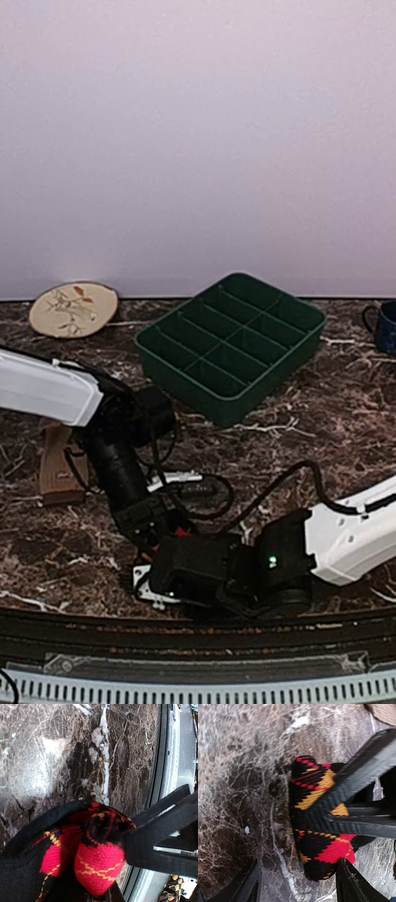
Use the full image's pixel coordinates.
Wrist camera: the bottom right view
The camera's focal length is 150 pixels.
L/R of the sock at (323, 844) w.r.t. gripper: right
